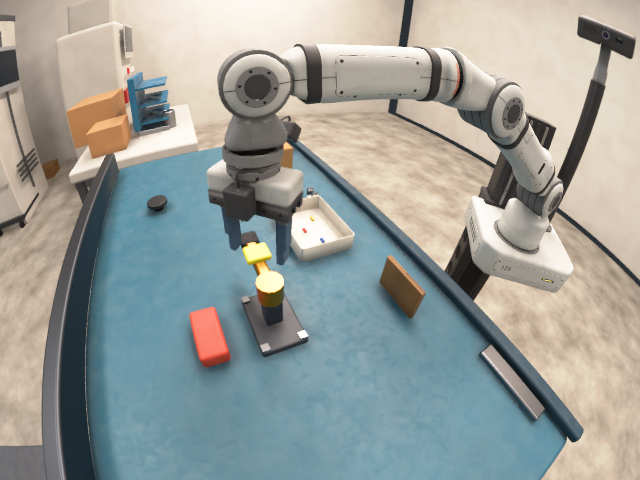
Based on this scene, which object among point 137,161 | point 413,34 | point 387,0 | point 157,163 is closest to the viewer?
point 157,163

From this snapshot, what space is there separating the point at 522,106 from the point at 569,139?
4.183 meters

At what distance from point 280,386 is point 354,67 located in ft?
1.682

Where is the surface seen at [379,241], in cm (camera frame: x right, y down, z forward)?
(17.7, 0.4, 82.7)

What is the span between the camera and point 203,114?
4113 mm

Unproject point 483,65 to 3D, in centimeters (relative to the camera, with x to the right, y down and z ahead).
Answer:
(275.2, -293.7, 356.5)

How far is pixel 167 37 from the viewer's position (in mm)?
3031

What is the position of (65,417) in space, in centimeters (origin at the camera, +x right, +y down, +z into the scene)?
(-42.2, 29.4, 26.4)

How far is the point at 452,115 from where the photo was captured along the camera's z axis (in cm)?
454.3

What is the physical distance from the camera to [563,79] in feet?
8.048

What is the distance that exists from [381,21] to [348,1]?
0.844 metres

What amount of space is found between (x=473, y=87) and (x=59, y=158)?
5476mm

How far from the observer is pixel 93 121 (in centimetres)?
152.6

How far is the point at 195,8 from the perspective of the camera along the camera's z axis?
293.2 centimetres

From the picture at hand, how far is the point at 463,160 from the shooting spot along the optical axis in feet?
12.861

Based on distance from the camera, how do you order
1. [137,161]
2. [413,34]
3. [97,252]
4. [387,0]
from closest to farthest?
[97,252], [137,161], [387,0], [413,34]

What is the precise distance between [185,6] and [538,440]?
17.131ft

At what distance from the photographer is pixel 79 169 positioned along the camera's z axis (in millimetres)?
1267

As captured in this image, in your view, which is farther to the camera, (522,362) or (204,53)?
(204,53)

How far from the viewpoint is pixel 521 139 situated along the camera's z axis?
39.2 centimetres

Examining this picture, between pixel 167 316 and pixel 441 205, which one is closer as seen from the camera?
pixel 167 316

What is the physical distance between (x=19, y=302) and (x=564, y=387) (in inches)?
157.10

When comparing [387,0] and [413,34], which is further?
[413,34]
